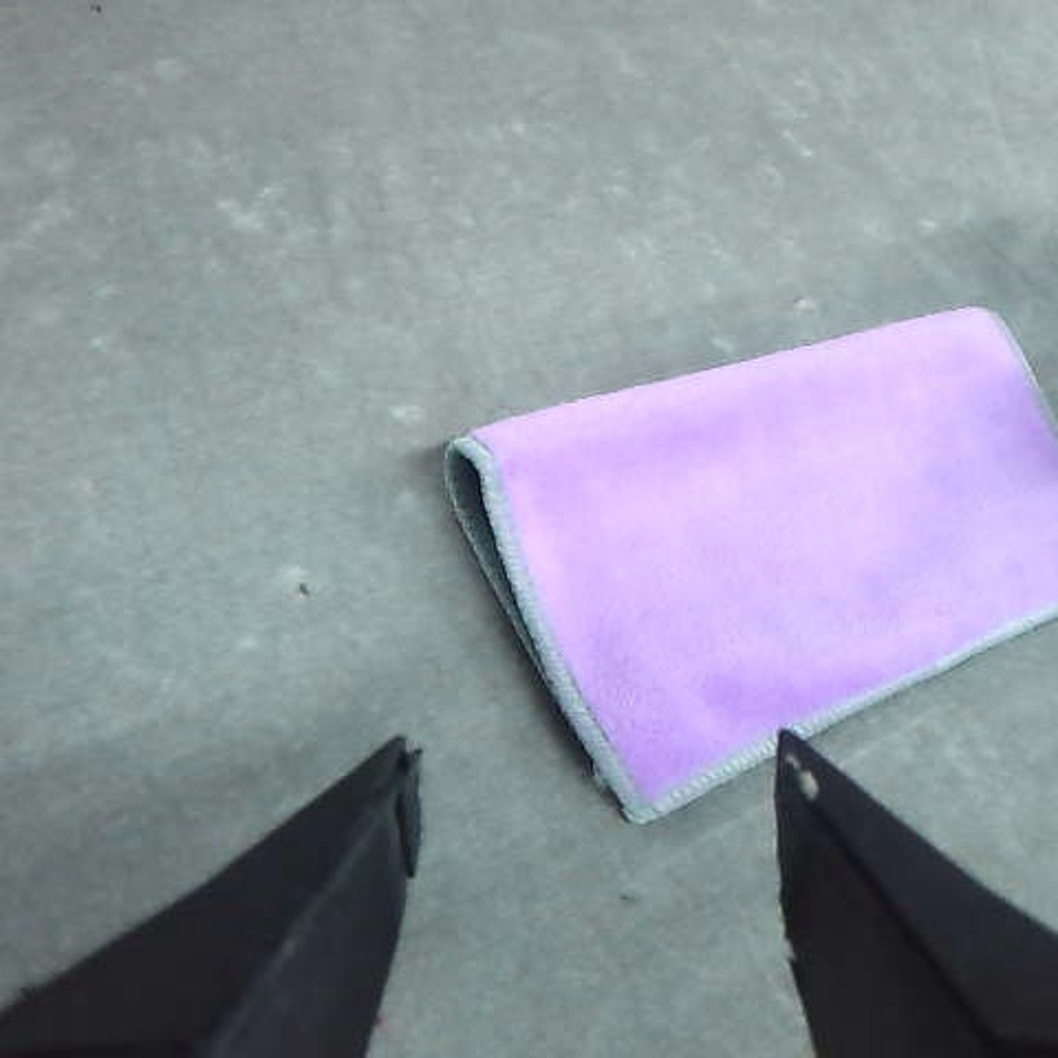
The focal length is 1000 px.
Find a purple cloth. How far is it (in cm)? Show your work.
Pixel: (732, 552)
Edges: (711, 371), (870, 701)
Size in the image = sqrt((870 - 711)^2 + (701 - 371)^2) = 366 px
True size ≈ 12.2 cm
Distance from the camera = focal length * true size / size in the image = 1000 * 12.2 / 366 = 33.3 cm
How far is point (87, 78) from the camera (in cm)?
35.1
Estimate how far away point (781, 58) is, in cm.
48.6
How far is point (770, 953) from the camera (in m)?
0.273
